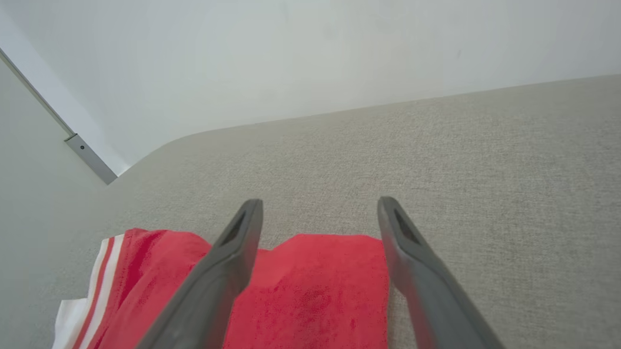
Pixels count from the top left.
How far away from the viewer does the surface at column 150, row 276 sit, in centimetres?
approximately 19.4 cm
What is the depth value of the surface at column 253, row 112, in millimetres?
approximately 687 mm
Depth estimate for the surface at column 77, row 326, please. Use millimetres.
approximately 183 mm
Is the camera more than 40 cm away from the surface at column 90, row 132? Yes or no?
yes
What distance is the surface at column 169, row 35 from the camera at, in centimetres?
approximately 66.0 cm
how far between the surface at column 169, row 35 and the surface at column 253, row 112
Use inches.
approximately 9.2 in
